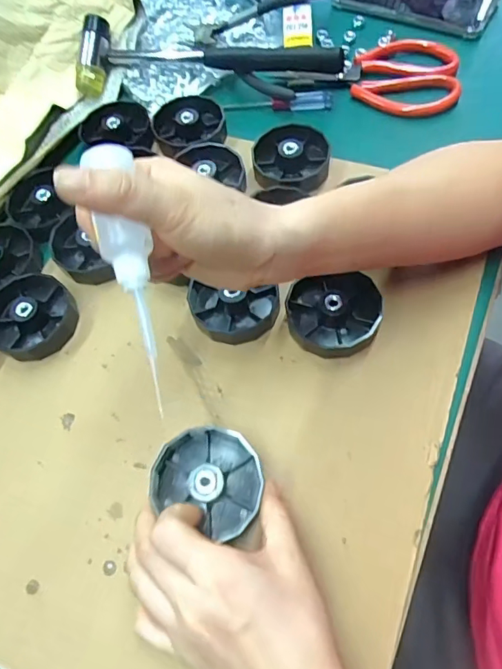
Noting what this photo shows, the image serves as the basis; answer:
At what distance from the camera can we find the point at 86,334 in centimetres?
37.4

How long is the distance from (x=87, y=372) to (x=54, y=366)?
2.7cm

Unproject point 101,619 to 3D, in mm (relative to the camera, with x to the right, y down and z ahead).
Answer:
(-90, 172, 289)

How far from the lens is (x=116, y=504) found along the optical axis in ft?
1.039

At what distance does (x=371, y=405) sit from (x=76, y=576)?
0.220 metres

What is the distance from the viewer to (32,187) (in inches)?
16.77

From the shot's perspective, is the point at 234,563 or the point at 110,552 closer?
the point at 234,563

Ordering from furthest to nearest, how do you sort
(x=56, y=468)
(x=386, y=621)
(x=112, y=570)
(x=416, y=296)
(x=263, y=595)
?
(x=416, y=296) > (x=56, y=468) > (x=112, y=570) > (x=386, y=621) > (x=263, y=595)

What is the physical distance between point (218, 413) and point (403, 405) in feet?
0.418

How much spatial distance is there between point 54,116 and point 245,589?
0.450 metres

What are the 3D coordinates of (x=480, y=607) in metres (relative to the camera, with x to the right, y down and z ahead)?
(0.171, 0.204, 0.359)

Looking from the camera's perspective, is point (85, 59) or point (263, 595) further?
point (85, 59)

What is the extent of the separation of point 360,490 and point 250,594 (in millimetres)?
105

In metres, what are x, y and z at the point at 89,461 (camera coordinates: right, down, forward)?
(-0.111, 0.088, 0.332)

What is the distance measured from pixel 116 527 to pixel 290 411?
13.7 centimetres

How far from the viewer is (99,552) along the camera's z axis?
0.306m

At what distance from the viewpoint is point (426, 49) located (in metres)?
0.478

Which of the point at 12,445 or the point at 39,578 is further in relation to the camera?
the point at 12,445

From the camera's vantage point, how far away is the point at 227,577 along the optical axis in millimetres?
240

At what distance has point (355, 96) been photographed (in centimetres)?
46.0

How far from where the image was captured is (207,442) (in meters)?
0.313

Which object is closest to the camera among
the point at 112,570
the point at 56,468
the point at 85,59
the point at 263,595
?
the point at 263,595

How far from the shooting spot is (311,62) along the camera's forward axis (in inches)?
17.08
